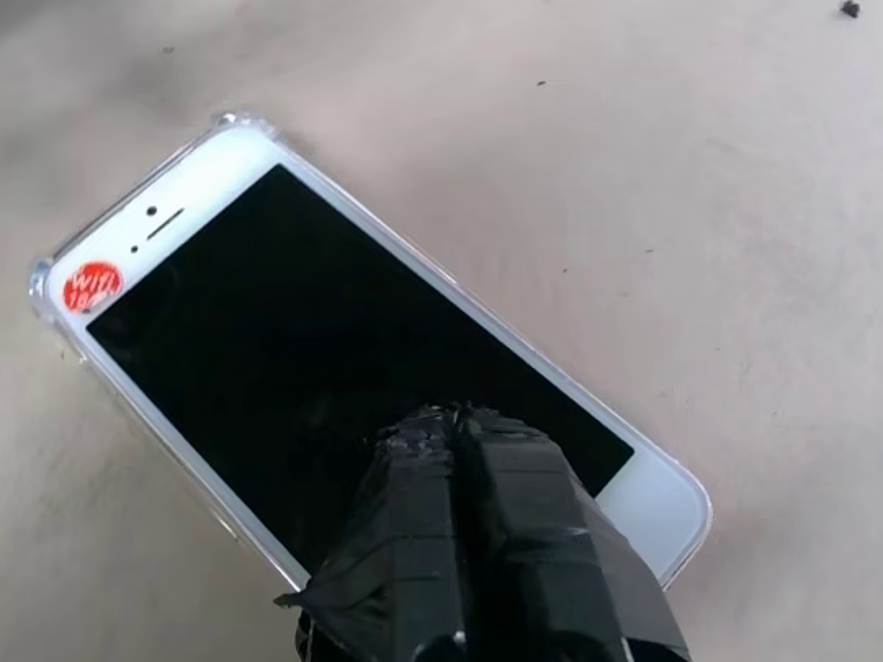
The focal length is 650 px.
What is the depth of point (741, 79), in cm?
12.7
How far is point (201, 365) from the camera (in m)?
0.115
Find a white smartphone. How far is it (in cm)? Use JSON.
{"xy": [358, 396], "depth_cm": 11.2}
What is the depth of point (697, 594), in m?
0.098
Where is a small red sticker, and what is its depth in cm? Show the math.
Location: (94, 285)
Opposite edges: (64, 303), (117, 266)
Size in pixels = sqrt((117 - 64)^2 + (303 - 266)^2) = 65 px
Actual size: about 1.2 cm
Distance = focal length * actual size / size in pixels = 650 * 1.2 / 65 = 12.0 cm
